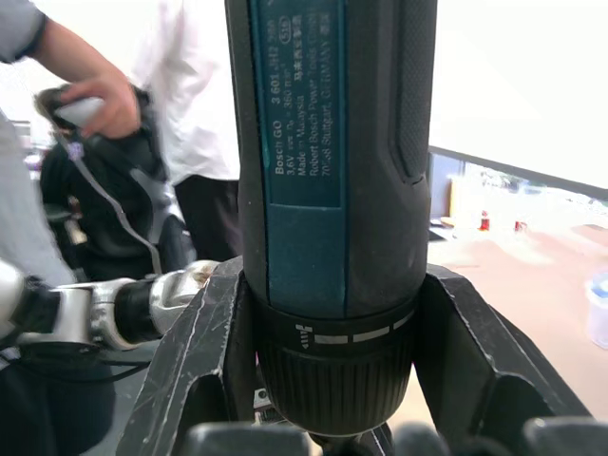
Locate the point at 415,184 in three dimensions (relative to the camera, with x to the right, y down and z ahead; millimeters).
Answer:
(19, -7, 65)

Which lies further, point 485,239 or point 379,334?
point 485,239

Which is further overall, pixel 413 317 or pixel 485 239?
pixel 485 239

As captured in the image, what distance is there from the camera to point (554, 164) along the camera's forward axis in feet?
2.92

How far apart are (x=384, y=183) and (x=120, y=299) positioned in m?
0.35

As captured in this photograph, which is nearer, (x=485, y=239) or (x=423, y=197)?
(x=423, y=197)

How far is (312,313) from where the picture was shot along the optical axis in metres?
0.07

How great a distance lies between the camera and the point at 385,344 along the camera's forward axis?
7.4cm

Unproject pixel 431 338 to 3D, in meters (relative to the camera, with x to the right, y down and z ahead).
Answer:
(0.026, 0.024, 0.078)

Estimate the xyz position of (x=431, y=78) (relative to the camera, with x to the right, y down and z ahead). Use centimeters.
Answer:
(2.1, -2.5, 6.4)

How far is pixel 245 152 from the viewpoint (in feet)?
0.21

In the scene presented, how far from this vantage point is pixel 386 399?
0.08m

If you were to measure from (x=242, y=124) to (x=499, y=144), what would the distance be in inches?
42.82

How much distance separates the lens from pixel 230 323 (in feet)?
0.21

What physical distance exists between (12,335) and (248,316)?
1.146 feet

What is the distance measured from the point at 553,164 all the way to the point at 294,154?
1.03 metres

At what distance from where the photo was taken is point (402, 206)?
6.4 cm

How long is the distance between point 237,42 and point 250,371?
6.3 cm

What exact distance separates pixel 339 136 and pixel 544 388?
0.05m

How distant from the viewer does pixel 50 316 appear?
1.065ft

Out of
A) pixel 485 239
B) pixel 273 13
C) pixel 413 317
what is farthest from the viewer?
pixel 485 239

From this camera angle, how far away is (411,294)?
7.4 cm

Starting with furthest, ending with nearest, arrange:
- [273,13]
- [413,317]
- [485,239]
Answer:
[485,239], [413,317], [273,13]
